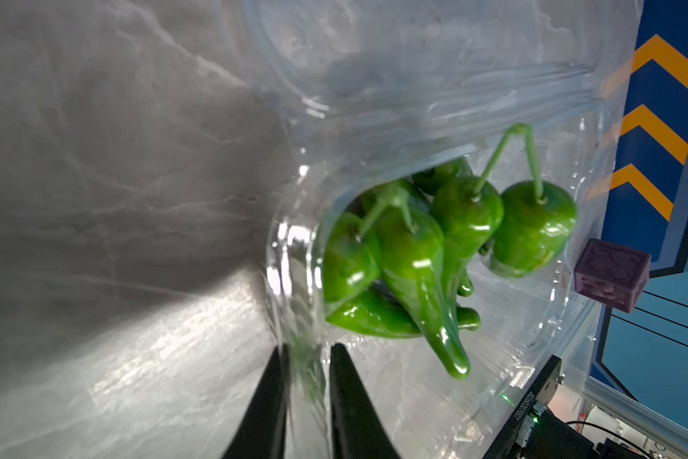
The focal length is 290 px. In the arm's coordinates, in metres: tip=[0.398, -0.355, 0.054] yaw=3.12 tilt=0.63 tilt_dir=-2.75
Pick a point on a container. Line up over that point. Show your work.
Container: pixel (402, 48)
Spot straight below the gripper: (312, 360)
Error right in the picture ≈ 0.071 m
Error up in the picture ≈ 0.103 m
Picture right, in the arm's axes = (cos(yaw), sin(yaw)) = (cos(3.12), sin(3.12)) = (-1.000, 0.022)
Picture up, in the arm's axes = (-sin(yaw), cos(yaw)) = (-0.022, -1.000)
Move = error right × picture right + error up × picture up = 0.071 × (-1.000, 0.022) + 0.103 × (-0.022, -1.000) = (-0.073, -0.101) m
New position = tip + move = (0.398, -0.355) + (-0.073, -0.101) = (0.325, -0.456) m
Distance to move = √((-0.073)² + (-0.101)²) = 0.125 m
Lined up already (within 0.02 m)? 0.125 ≥ 0.02, so no
